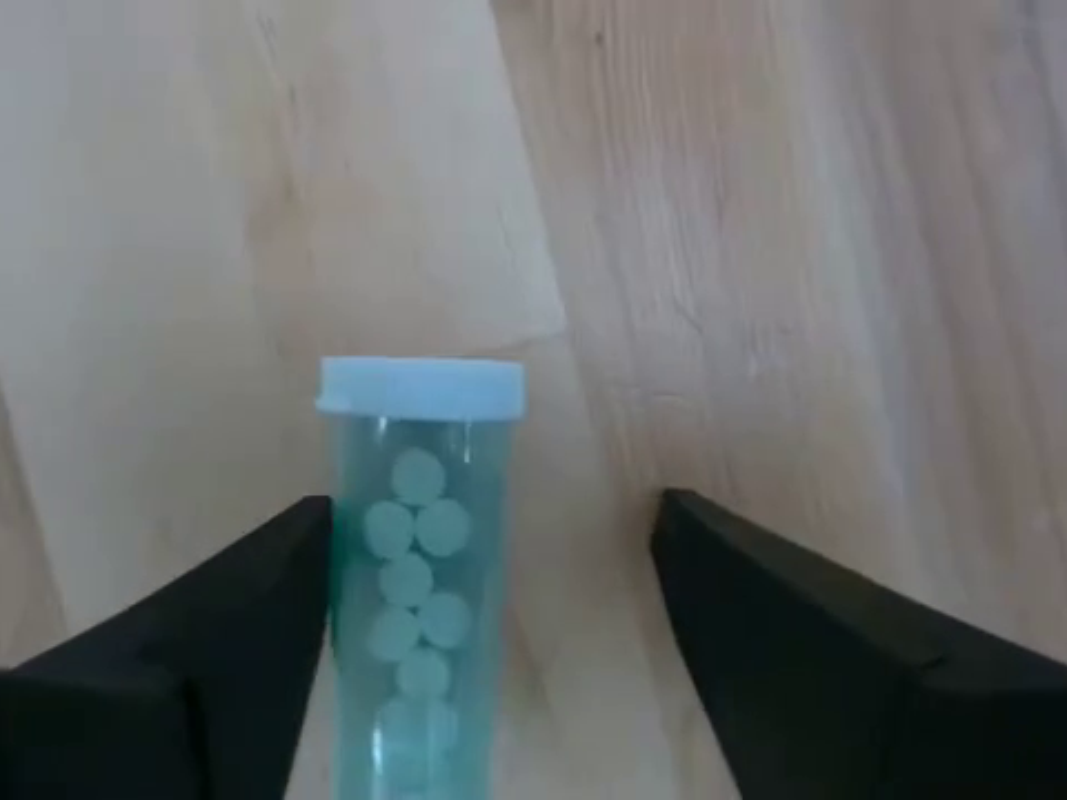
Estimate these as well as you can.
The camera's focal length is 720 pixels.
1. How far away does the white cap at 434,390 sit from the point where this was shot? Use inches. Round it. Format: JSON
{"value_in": 3}
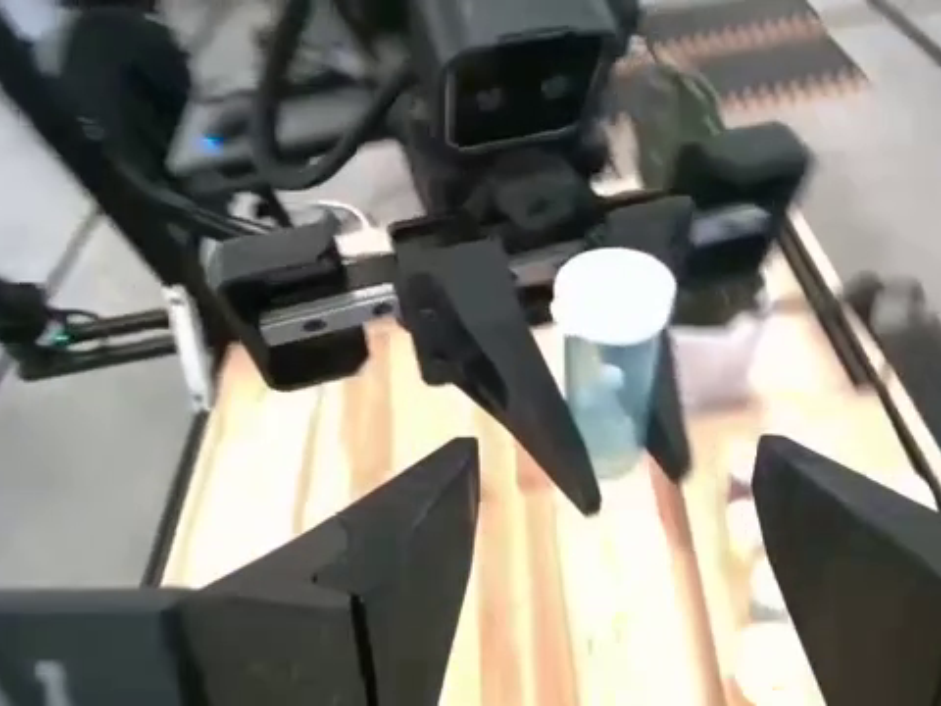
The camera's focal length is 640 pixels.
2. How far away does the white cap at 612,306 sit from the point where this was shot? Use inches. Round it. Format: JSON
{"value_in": 6}
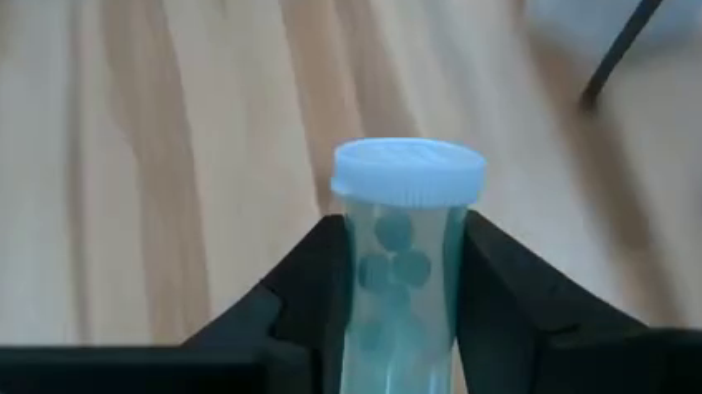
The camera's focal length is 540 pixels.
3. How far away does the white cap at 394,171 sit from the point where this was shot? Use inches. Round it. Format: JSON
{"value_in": 4}
